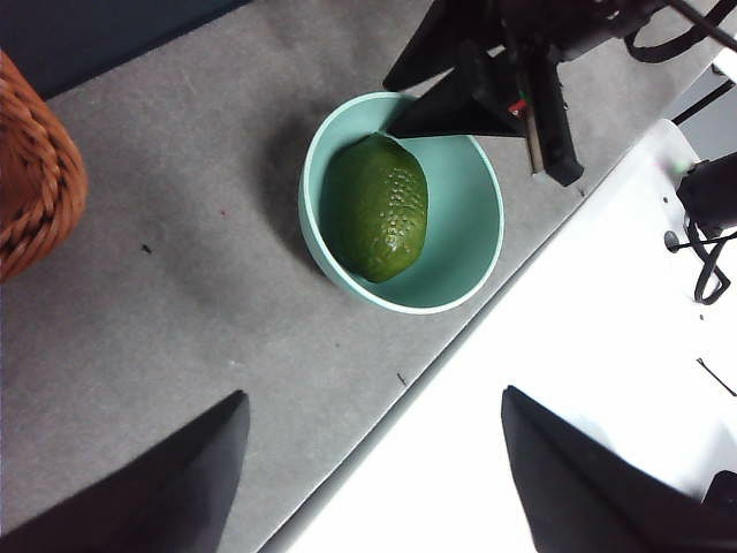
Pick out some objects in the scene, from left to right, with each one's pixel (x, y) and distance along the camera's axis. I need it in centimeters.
1. brown wicker basket: [44, 179], 19.5 cm
2. mint green bowl: [464, 233], 31.3 cm

